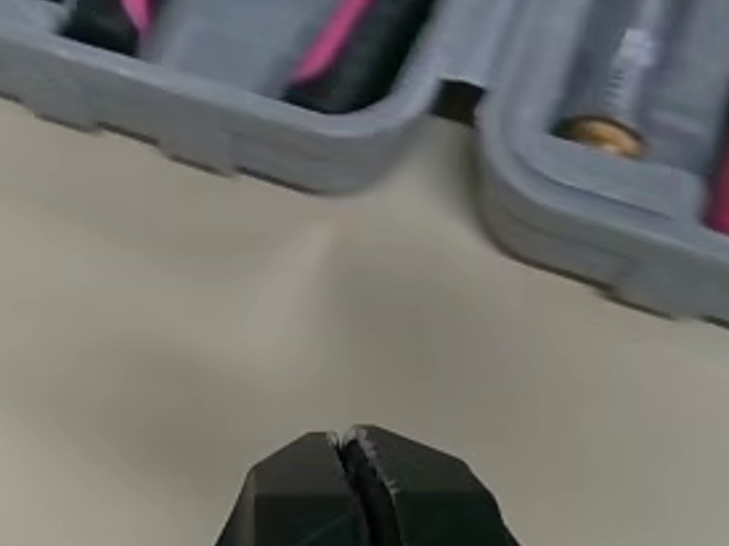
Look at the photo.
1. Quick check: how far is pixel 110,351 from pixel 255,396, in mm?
24 millimetres.
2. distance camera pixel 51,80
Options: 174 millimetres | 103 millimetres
174 millimetres
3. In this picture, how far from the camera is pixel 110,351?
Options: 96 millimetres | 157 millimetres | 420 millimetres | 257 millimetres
157 millimetres
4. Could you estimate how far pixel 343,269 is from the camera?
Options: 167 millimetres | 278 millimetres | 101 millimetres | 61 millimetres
167 millimetres
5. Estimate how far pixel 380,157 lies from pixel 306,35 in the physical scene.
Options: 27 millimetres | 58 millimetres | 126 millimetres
27 millimetres
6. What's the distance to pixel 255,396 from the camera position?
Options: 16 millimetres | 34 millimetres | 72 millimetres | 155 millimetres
155 millimetres
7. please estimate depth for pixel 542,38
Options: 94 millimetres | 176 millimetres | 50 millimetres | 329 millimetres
176 millimetres
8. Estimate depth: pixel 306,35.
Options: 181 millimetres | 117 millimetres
181 millimetres
